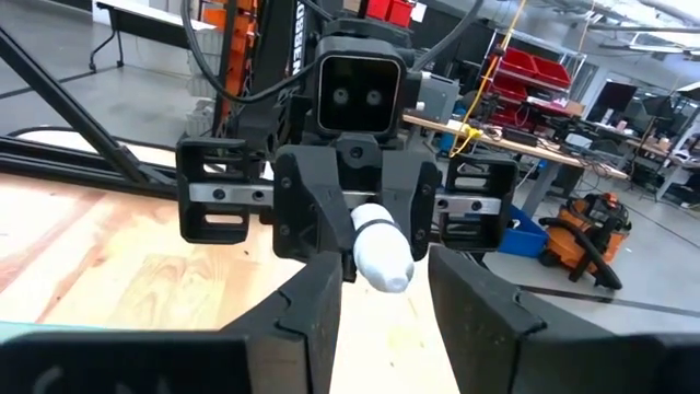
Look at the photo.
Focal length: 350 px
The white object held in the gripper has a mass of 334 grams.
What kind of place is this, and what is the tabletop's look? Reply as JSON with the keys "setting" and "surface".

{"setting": "workshop or lab", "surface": "light wood tabletop"}

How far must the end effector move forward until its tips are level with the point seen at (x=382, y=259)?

Around 0.2 in forward.

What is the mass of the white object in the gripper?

Its mass is 334 grams.

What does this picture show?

A black robotic gripper holds a small white object with a dark band above a light wooden table, with a cluttered workshop behind it.

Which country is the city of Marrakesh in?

Morocco

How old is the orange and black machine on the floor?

Can't tell from the photo.

